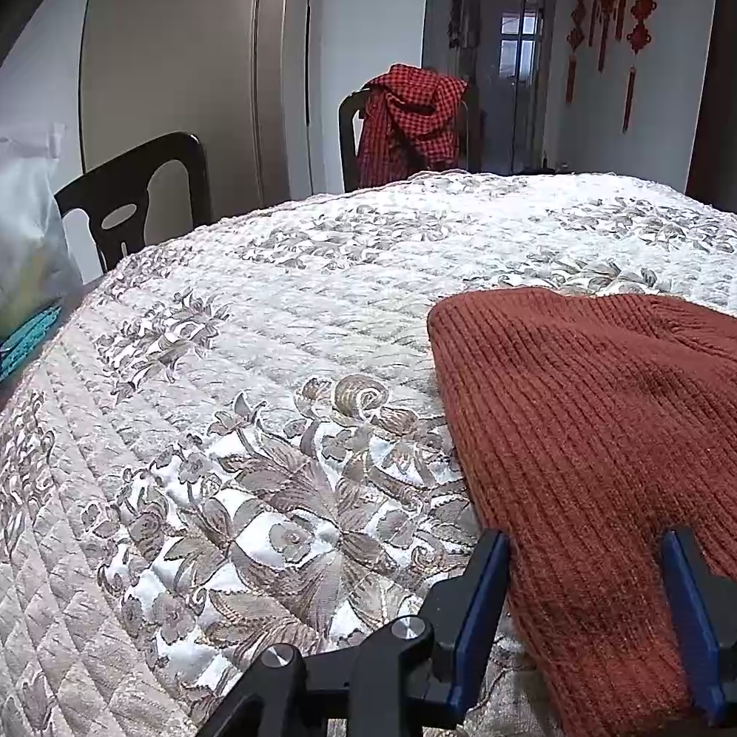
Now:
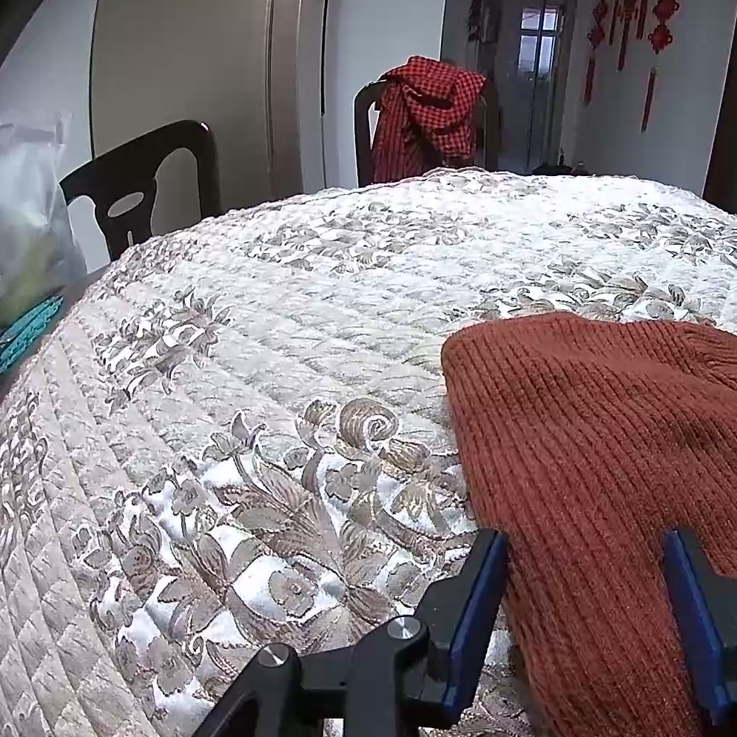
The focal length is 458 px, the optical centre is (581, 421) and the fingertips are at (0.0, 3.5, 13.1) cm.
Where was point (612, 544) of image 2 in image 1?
[580, 467]
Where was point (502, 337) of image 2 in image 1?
[482, 303]
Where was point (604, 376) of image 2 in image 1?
[574, 335]
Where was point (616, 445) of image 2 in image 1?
[585, 387]
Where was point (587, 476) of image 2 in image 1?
[558, 413]
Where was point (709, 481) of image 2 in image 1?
[671, 420]
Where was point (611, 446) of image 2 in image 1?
[580, 388]
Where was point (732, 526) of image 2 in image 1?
[694, 457]
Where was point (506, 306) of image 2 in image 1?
[487, 289]
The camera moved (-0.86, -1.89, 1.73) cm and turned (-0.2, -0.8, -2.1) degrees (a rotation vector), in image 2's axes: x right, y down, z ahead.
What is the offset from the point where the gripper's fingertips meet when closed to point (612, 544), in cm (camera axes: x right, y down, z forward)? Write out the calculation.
Match in image 1: (580, 467)
Lens distortion: small
Corrected for the turn = (580, 467) rotated by (0.2, 0.8, 2.1) degrees = (585, 465)
Disparity in y = 465 - 544 = -79 px
Pixels from centre = 465 - 421 = 44 px
Depth = (focal length * move down - pixels from centre * move ahead) / disparity = (458 * (-1.89) - 44 * 1.73) / (-79) = (-865.62 - 76.12) / (-79) = -941.74 / (-79) = 11.9 cm
Right of the camera = (x - centre x) * depth / focal length = (612 - 581) * 11.9 / 458 = 0.8 cm
Down from the camera = (y - centre y) * depth / focal length = (544 - 421) * 11.9 / 458 = 3.2 cm
From the fingertips = (right, down, depth) - fingertips = (0.8, 3.2, 11.9) - (0.0, 3.5, 13.1) = (0.8, -0.3, -1.2) cm
Would closing now pinch that exact spot? yes
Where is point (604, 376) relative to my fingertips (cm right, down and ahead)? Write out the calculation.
Match in image 1: (574, 335)
Lens distortion: small
Corrected for the turn = (574, 335) rotated by (0.2, 0.8, 2.1) degrees = (584, 333)
Disparity in y = 333 - 376 = -43 px
Pixels from centre = 333 - 421 = -88 px
Depth = (focal length * move down - pixels from centre * move ahead) / disparity = (458 * (-1.89) - (-88) * 1.73) / (-43) = (-865.62 - (-152.24)) / (-43) = -713.38 / (-43) = 16.6 cm
Right of the camera = (x - centre x) * depth / focal length = (604 - 581) * 16.6 / 458 = 0.8 cm
Down from the camera = (y - centre y) * depth / focal length = (376 - 421) * 16.6 / 458 = -1.6 cm
From the fingertips = (right, down, depth) - fingertips = (0.8, -1.6, 16.6) - (0.0, 3.5, 13.1) = (0.8, -5.1, 3.5) cm
Would closing now pinch that exact spot? no
